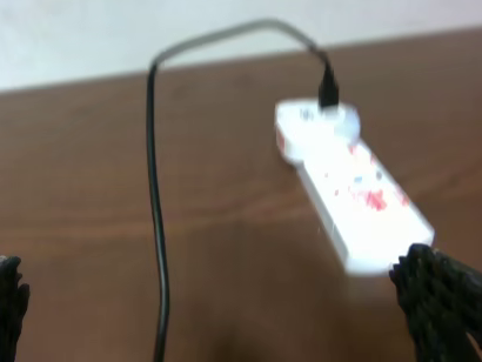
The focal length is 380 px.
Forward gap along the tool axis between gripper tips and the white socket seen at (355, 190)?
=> 18.3 cm.
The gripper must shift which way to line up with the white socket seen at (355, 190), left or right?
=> Right.
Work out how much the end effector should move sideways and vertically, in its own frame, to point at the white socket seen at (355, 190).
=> 12.0 cm right / 8.1 cm down.
